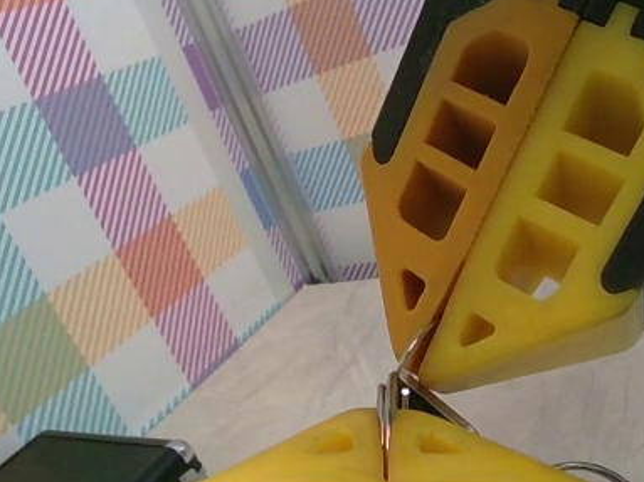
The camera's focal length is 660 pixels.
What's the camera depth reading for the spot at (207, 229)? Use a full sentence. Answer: From where the picture was taken, the spot at (207, 229) is about 0.836 m away.
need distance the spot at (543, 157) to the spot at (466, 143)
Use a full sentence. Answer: The spot at (543, 157) and the spot at (466, 143) are 0.019 m apart.
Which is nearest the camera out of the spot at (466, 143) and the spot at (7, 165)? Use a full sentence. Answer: Of the two, the spot at (466, 143) and the spot at (7, 165), the one nearest the camera is the spot at (466, 143).
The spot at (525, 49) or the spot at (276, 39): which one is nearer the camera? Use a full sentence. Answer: The spot at (525, 49) and the spot at (276, 39) differ in depth, and the closer of them is the spot at (525, 49).
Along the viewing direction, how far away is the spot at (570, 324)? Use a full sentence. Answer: The estimated depth of the spot at (570, 324) from the camera is 0.093 m.
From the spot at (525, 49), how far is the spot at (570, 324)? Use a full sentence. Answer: The spot at (570, 324) lies at a distance from the spot at (525, 49) of about 0.041 m.
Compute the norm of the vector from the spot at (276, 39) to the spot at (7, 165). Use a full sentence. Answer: The distance separating the spot at (276, 39) and the spot at (7, 165) is roughly 0.347 m.
